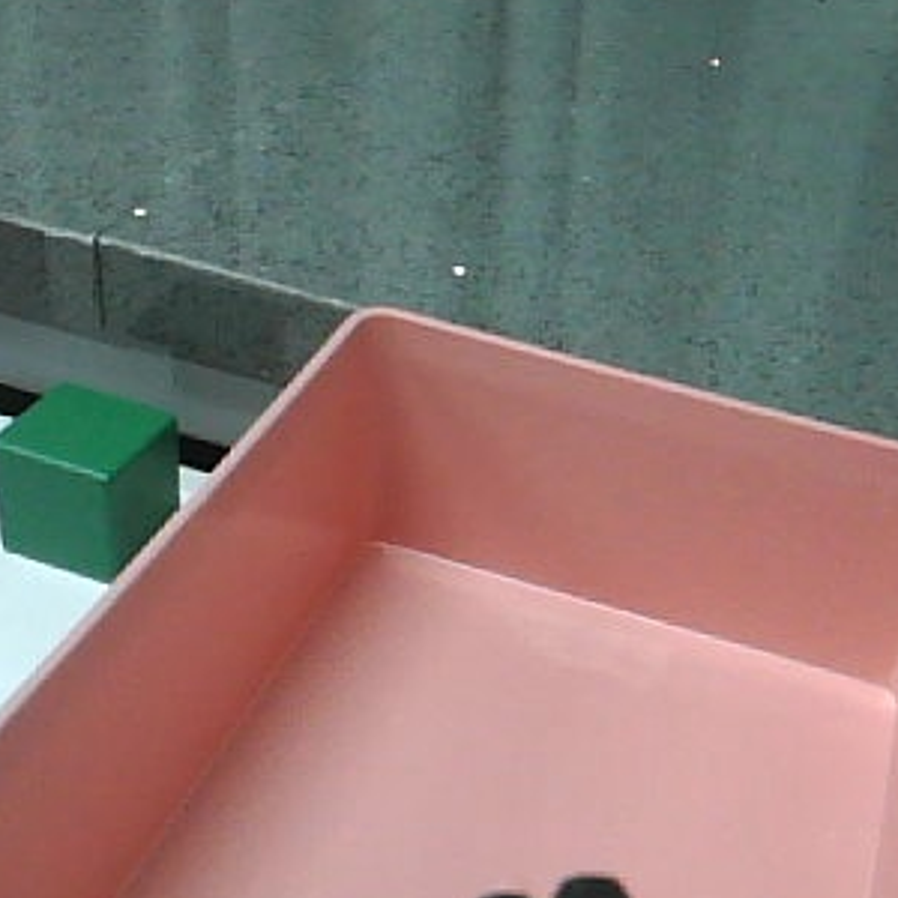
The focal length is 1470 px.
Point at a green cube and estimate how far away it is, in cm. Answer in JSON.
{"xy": [85, 465], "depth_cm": 52.6}
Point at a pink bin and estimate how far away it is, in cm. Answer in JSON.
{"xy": [510, 618], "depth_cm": 55.9}
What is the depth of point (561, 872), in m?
0.466
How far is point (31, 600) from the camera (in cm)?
54.1
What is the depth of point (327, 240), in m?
0.582
